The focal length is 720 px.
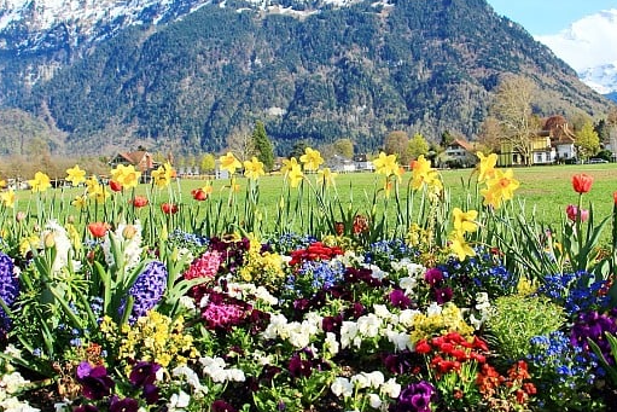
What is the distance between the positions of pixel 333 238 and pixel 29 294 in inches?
93.2

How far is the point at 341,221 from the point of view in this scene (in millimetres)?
6871

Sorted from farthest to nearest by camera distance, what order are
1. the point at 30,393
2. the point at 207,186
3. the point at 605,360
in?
the point at 207,186, the point at 30,393, the point at 605,360

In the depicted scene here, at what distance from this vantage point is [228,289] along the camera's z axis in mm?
4485

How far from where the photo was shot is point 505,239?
4.54m

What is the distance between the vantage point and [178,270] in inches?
168

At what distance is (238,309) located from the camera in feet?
13.3

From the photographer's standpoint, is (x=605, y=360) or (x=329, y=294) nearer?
(x=605, y=360)

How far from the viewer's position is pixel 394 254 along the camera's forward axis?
5.23 metres

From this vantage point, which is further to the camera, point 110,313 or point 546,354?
point 110,313

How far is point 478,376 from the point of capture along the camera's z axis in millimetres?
3144

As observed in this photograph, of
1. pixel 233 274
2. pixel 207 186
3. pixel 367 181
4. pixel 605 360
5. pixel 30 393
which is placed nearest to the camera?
pixel 605 360

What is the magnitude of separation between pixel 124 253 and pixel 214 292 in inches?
24.6

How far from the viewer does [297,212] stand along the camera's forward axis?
7705mm

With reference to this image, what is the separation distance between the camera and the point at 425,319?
11.8 ft

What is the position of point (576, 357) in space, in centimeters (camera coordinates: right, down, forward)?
(119, 67, 315)

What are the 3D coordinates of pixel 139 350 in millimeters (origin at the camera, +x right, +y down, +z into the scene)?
(-845, 727, 3683)

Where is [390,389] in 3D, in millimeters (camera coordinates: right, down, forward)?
(370, 823, 3226)

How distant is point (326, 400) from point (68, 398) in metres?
1.30

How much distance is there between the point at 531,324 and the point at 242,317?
1.56 metres

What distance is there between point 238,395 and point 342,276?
1.26 meters

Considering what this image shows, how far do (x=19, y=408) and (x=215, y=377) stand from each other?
2.93 ft
